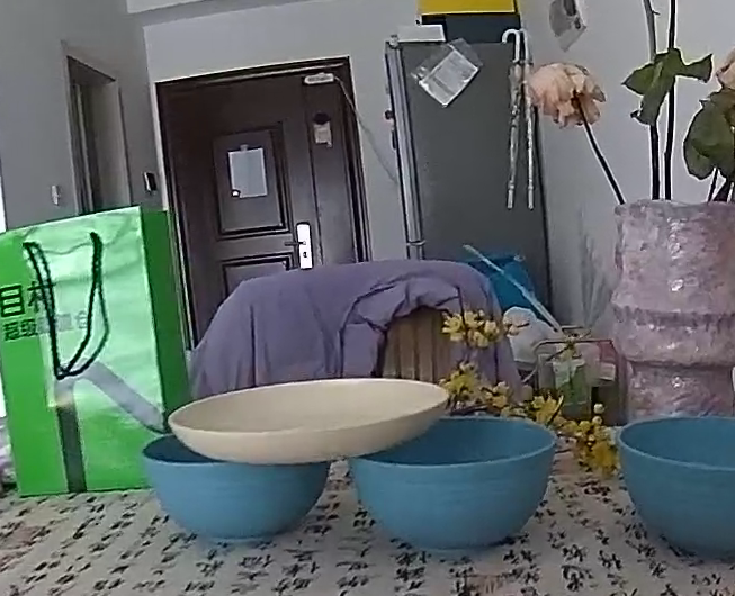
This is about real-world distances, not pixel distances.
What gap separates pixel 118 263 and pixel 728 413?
580mm

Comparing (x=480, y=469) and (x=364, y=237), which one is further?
(x=364, y=237)

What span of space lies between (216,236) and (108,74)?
4.221 feet

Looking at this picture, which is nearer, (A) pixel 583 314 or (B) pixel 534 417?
(B) pixel 534 417

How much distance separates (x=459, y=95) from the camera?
10.752 feet

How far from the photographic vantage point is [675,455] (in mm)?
586

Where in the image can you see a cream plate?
(310,421)

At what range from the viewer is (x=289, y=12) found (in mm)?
4951

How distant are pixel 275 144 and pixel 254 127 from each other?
165mm

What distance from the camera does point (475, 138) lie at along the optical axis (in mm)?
3291

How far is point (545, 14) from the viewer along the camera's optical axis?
2.813m

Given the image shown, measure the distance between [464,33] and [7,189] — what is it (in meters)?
1.873

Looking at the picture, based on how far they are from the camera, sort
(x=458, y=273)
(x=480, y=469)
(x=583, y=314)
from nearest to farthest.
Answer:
(x=480, y=469) → (x=458, y=273) → (x=583, y=314)

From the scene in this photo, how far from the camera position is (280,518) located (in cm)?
57.3

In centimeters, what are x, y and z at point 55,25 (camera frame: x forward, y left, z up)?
(355.6, 135.3, 133.4)

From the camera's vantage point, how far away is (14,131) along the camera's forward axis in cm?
302.7

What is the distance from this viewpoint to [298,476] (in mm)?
567

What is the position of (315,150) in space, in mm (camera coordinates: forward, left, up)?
(5088, 295, 915)
